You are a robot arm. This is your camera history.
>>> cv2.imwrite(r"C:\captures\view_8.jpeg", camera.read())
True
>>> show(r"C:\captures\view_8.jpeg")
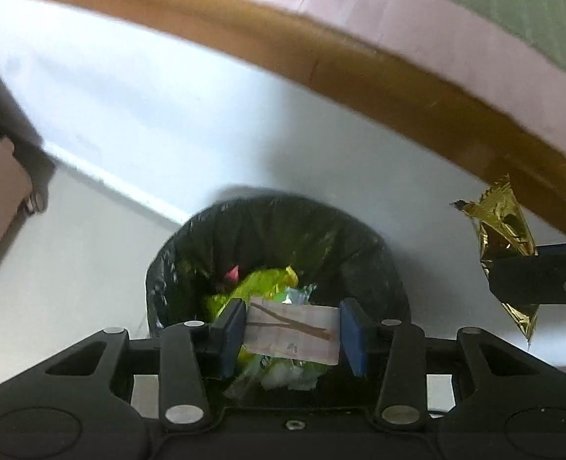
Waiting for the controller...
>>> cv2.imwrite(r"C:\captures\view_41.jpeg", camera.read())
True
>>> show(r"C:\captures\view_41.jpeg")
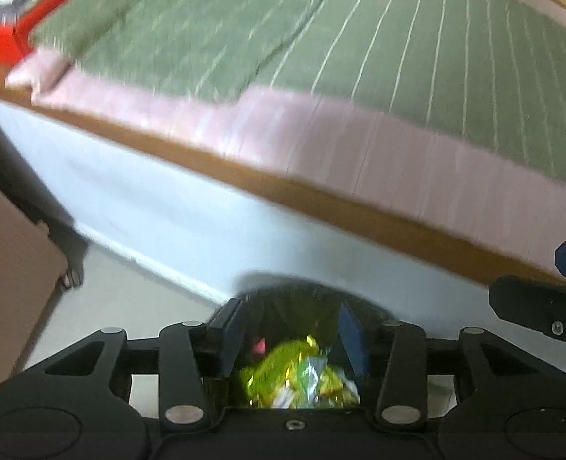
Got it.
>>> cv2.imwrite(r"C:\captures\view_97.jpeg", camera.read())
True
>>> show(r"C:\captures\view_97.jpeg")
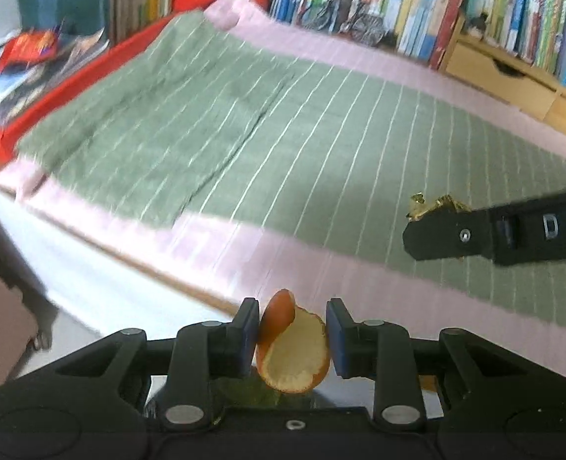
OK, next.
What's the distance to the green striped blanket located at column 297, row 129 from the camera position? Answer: About 43.8 cm.
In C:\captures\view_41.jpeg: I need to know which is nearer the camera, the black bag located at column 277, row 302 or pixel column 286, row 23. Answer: Pretty sure it's pixel column 286, row 23.
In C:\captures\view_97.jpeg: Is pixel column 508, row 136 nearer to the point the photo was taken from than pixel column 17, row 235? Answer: Yes.
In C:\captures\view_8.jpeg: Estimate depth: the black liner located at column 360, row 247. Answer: I'd say 42.8 cm.
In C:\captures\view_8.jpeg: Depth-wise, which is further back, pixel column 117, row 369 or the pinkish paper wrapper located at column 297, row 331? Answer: It would be the pinkish paper wrapper located at column 297, row 331.
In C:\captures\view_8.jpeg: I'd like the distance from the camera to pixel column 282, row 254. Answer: 49.6 cm from the camera.
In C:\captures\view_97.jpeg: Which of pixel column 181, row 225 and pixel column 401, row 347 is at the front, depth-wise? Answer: I'd say pixel column 401, row 347.
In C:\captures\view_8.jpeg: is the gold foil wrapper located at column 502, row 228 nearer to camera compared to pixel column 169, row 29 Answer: Yes.
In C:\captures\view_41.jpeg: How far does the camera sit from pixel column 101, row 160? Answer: The camera is 41.9 cm from pixel column 101, row 160.
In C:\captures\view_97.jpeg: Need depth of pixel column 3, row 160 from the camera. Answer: The camera is 33.7 cm from pixel column 3, row 160.
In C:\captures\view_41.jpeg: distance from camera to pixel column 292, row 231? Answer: 36.7 cm, roughly.
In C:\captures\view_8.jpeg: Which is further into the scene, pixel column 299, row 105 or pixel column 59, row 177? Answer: pixel column 59, row 177
